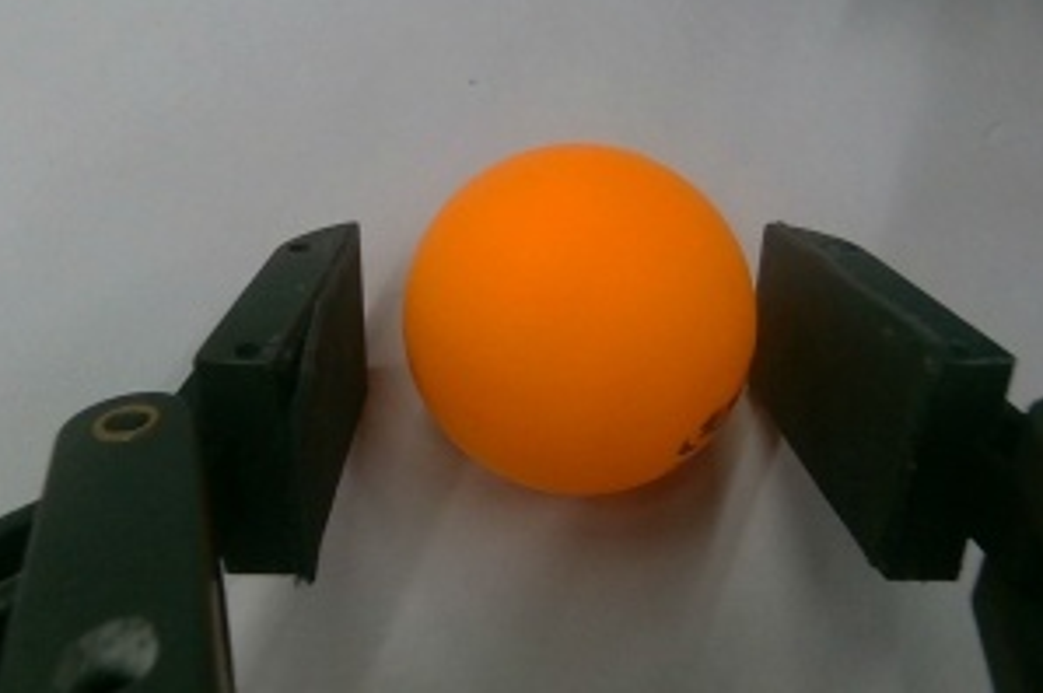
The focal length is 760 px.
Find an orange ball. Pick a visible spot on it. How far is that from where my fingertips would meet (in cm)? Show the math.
Where the fingertips would meet: pixel (550, 286), depth ~ 11.2 cm
Orange ball: pixel (579, 288), depth ~ 7.2 cm
Forward = object depth - fingertip depth = 7.2 - 11.2 = -4.0 cm
Right of the fingertips ~ -0.1 cm
Down from the fingertips ~ 0.0 cm
Total distance = sqrt(forward**2 + right**2 + down**2) = sqrt((-4.0)**2 + (-0.1)**2 + 0.0**2) = 4.0 cm
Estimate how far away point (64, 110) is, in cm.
13.1
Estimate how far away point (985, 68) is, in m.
0.134
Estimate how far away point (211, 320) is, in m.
0.112
